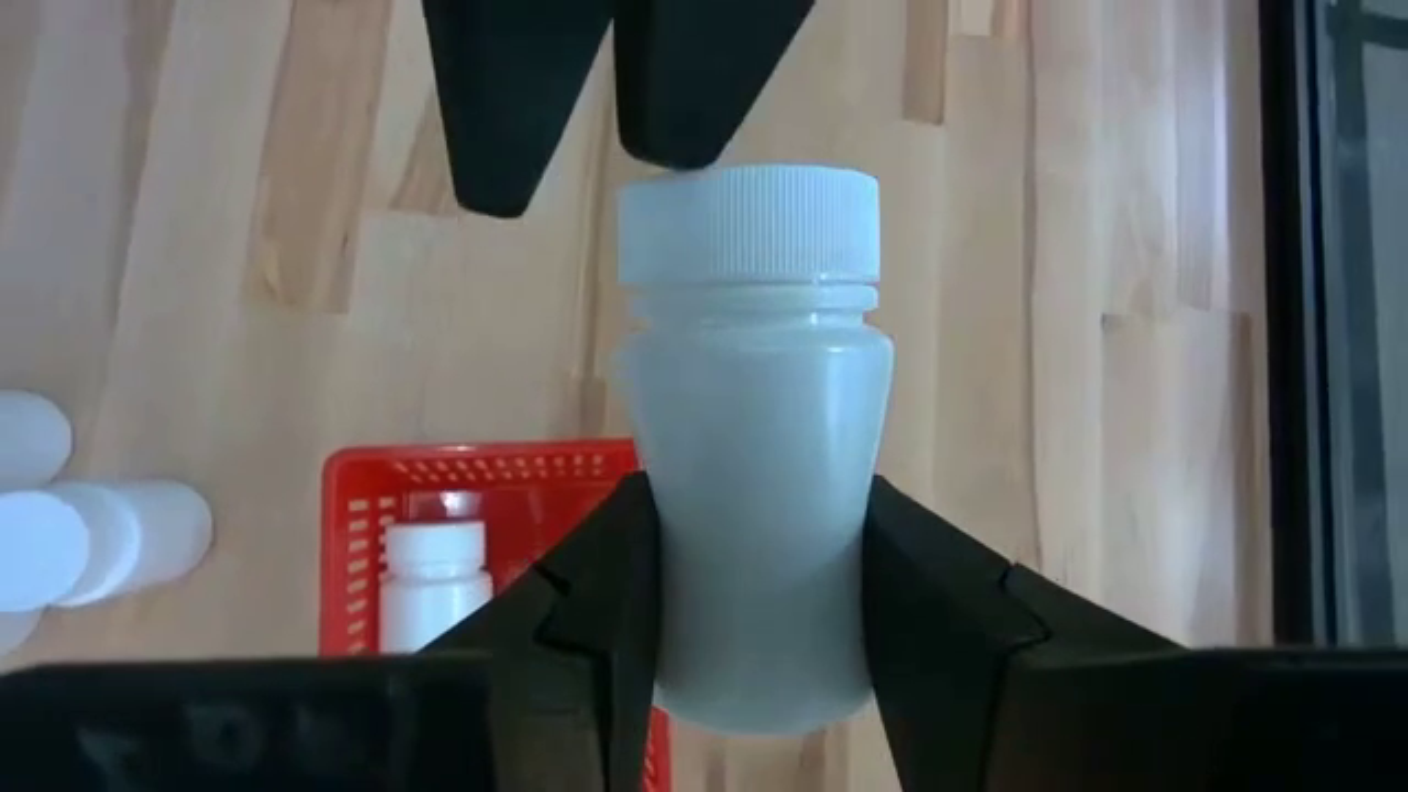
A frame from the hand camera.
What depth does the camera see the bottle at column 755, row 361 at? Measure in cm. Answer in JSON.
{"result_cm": 8.5}

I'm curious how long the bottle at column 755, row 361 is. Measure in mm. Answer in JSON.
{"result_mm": 70}

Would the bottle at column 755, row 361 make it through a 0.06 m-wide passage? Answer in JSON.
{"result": true}

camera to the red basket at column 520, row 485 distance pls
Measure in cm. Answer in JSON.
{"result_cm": 29.7}

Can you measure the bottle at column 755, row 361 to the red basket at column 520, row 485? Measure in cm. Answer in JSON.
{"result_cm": 23.0}

